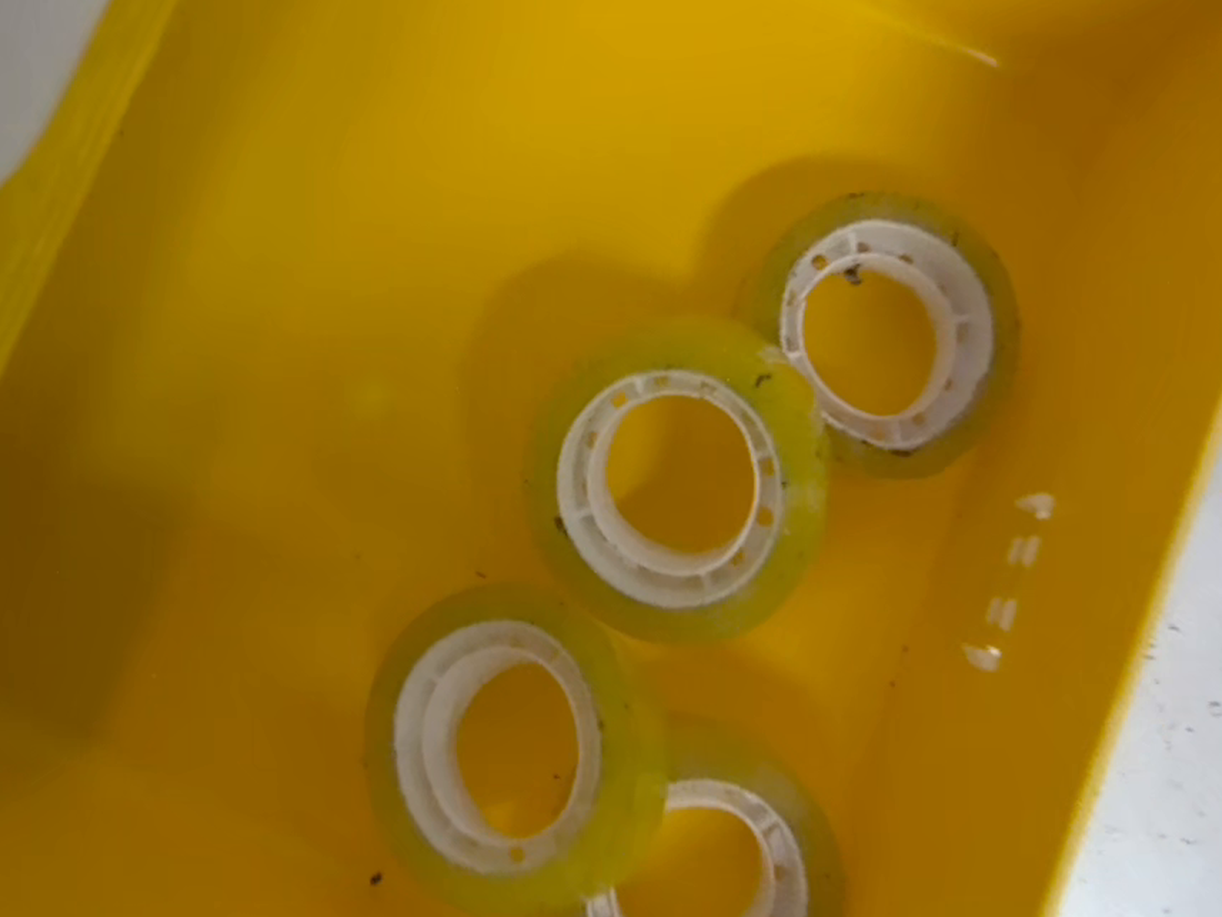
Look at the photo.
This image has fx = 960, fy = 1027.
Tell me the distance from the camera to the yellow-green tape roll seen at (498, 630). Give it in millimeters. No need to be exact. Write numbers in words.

one hundred fifty-five millimetres

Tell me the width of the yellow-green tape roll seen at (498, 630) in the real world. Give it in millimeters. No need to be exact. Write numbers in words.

forty-seven millimetres

